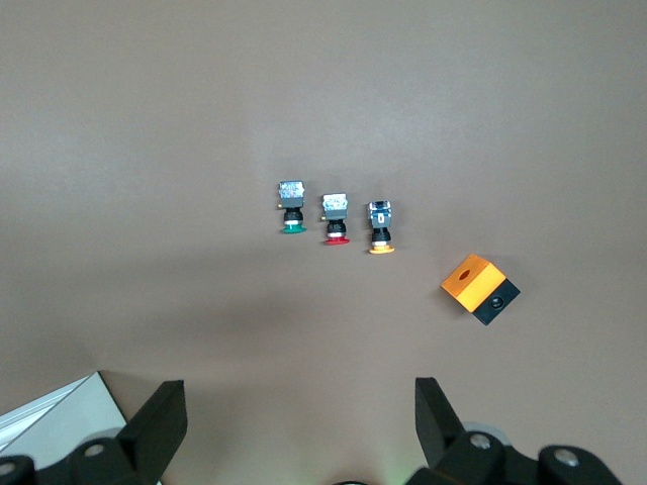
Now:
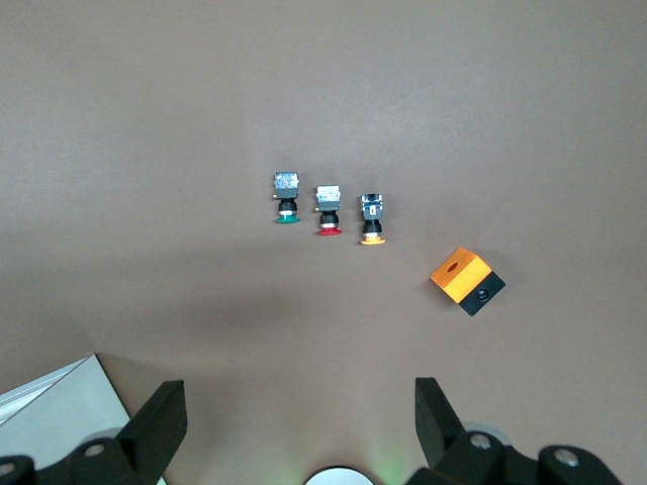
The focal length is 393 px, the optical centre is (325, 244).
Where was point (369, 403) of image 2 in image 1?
[381, 416]
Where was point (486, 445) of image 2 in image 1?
on the gripper
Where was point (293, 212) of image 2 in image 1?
[299, 222]
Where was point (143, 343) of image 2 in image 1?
[147, 359]
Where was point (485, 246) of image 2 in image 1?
[498, 252]
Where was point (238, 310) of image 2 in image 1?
[244, 323]
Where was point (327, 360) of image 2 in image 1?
[336, 372]
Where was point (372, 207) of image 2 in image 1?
[380, 215]
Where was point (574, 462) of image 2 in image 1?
on the gripper
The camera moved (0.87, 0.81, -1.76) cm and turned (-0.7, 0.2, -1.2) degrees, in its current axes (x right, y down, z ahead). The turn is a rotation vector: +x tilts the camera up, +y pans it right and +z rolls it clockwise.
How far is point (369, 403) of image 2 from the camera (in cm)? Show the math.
Same point in image 1: (381, 416)
Lens distortion: small
With the camera's turn undone = (381, 416) rotated by (0.7, -0.2, 1.2) degrees = (376, 411)
Parallax in y = 411 − 403 = 8 px, too small to triangulate
Estimated depth ≈ 69.4 cm
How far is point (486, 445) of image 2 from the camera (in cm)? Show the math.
Same point in image 1: it moves with the camera, so can't triangulate
Estimated depth ≈ 10.2 cm
